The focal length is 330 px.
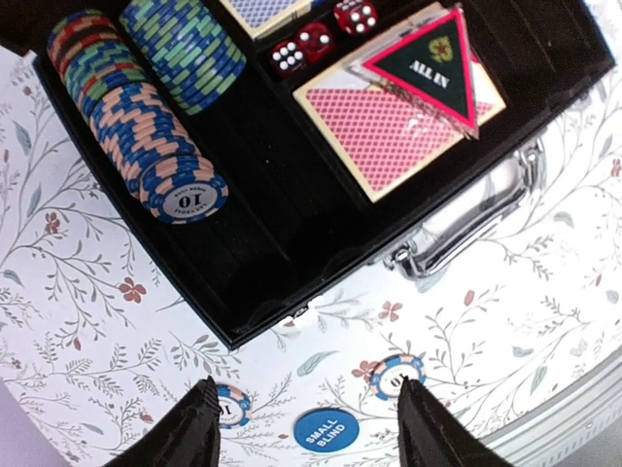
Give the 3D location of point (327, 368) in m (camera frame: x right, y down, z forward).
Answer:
(0.012, 0.091, 0.204)

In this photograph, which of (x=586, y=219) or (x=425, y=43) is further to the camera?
(x=586, y=219)

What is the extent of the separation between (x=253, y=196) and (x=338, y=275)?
0.056 m

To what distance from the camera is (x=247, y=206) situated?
159 millimetres

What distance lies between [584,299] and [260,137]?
0.270m

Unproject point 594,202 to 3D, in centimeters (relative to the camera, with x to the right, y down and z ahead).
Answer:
(21.3, -1.9, 18.3)

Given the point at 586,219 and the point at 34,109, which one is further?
the point at 586,219

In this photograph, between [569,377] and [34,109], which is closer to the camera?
[34,109]

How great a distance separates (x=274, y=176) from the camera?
0.159 metres

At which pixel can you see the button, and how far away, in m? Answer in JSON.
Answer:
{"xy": [326, 431], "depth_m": 0.215}

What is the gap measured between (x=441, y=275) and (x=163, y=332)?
0.182 metres

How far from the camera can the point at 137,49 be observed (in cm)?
13.6

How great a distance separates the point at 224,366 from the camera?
20.3 centimetres

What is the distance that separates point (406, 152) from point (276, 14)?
0.091 m

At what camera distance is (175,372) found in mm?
205

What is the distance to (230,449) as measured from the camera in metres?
0.223

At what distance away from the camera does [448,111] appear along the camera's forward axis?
5.34 inches

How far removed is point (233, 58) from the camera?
13.1 cm
